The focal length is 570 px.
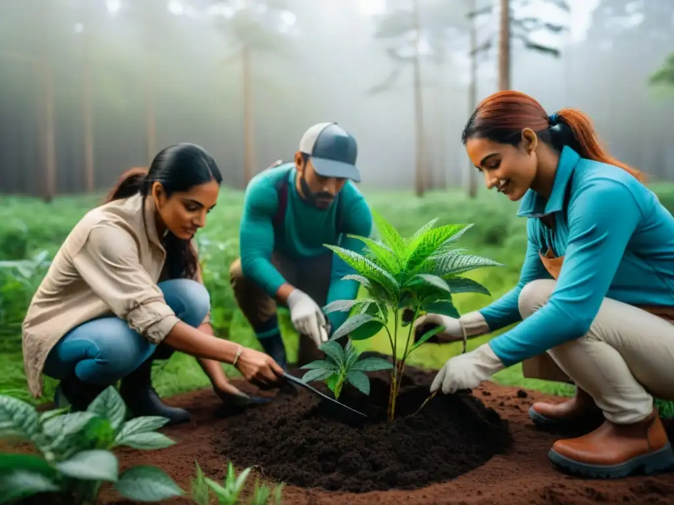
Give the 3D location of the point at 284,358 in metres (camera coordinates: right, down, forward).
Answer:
(-0.23, 0.46, 2.44)

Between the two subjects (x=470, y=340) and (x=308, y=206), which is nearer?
(x=308, y=206)

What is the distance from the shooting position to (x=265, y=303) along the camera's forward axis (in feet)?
8.07

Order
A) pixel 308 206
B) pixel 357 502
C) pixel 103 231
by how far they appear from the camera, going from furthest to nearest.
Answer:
pixel 308 206 → pixel 103 231 → pixel 357 502

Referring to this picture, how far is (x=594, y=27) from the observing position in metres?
4.21

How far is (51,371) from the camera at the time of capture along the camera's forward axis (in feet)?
5.74

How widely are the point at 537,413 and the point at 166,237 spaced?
137 cm

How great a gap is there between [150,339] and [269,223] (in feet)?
2.66

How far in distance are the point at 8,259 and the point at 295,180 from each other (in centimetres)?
263

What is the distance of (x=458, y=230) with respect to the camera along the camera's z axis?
1.59m

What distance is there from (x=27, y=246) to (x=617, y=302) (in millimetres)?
3835

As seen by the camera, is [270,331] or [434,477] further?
[270,331]

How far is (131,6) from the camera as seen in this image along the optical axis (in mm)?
5180

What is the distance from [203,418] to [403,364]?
0.84 m

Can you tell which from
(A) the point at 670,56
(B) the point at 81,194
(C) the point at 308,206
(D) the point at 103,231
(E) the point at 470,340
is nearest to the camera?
(D) the point at 103,231

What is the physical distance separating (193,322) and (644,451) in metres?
1.39

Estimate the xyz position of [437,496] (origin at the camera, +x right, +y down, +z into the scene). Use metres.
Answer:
(0.22, 0.53, 1.23)

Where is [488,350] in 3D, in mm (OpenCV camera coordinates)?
(381, 247, 1426)

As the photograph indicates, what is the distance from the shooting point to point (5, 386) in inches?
90.3

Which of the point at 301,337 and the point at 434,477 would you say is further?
the point at 301,337

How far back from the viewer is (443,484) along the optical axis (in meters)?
1.33

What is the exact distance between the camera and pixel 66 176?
18.0ft

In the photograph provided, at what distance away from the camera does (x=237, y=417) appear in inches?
74.4
